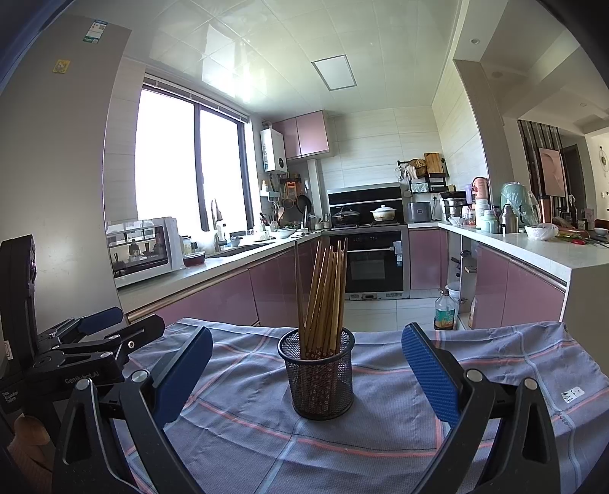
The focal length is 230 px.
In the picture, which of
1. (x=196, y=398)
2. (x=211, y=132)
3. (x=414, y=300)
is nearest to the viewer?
(x=196, y=398)

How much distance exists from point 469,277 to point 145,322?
1.86 metres

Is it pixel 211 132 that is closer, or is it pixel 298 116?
pixel 211 132

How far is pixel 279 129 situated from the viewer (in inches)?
106.07

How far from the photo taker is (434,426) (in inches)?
7.21

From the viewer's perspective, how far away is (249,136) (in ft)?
7.65

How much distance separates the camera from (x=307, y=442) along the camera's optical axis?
20.2 cm

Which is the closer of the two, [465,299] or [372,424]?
[372,424]

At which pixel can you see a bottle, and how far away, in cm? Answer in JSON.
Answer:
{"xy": [444, 312], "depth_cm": 152.8}

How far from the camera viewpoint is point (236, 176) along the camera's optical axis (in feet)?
7.63

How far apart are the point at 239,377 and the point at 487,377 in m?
0.38

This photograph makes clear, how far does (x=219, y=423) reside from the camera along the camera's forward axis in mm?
234

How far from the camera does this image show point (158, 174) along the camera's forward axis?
1341 mm

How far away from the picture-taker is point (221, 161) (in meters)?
2.07

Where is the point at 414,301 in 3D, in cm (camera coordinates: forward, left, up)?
(223.6, -112.6, -40.2)

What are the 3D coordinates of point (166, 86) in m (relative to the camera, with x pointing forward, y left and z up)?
(1.182, 1.101, 1.391)

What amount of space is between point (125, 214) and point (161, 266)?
51.8 cm

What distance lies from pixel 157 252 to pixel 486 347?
110.8cm
